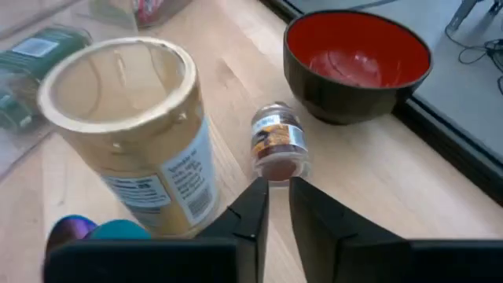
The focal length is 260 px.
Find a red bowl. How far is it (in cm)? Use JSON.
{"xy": [358, 64], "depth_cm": 22.9}
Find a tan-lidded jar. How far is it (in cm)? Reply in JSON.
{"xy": [121, 103], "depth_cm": 11.0}
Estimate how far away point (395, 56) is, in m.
0.209
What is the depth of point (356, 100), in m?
0.177
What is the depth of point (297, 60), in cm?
19.1
